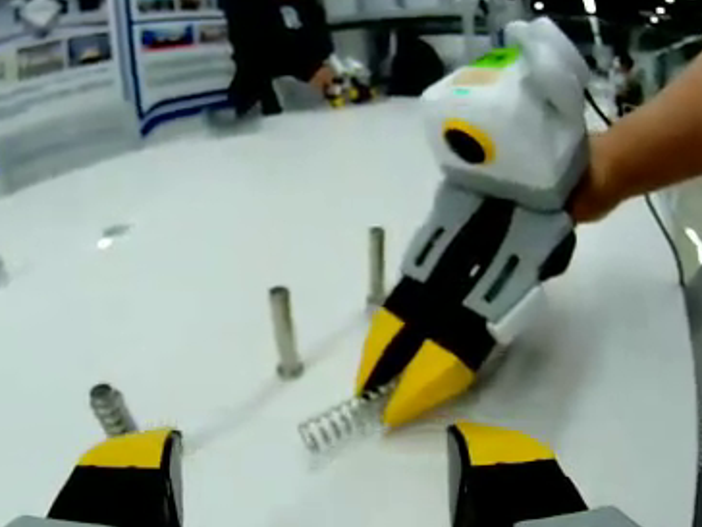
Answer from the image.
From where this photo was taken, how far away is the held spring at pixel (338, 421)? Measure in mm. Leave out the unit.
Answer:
201
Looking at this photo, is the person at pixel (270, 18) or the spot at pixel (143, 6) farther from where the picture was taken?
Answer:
spot at pixel (143, 6)
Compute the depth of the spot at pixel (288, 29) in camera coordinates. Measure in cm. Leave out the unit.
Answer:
137.5
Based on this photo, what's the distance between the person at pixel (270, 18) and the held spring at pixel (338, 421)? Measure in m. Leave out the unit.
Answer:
1.520
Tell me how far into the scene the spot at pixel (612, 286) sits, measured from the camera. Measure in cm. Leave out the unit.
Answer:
30.1
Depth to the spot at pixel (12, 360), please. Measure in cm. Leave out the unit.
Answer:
23.1
